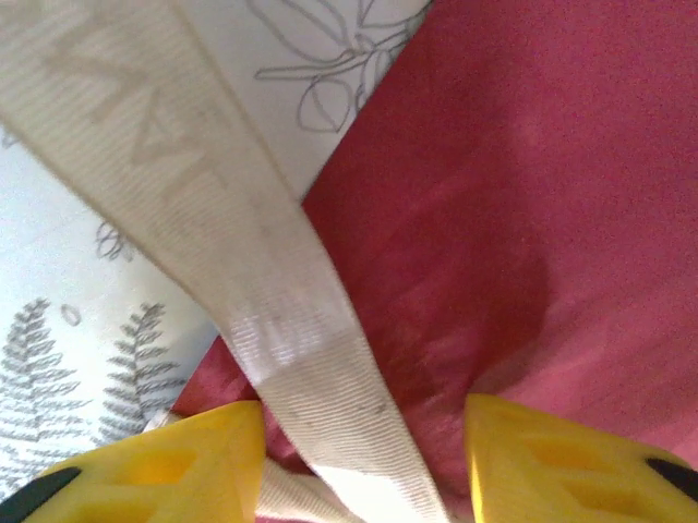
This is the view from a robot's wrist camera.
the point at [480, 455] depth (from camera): 8.1 cm
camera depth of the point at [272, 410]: 8.8 cm
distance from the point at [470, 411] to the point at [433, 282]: 2.7 cm
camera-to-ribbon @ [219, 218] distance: 7.3 cm
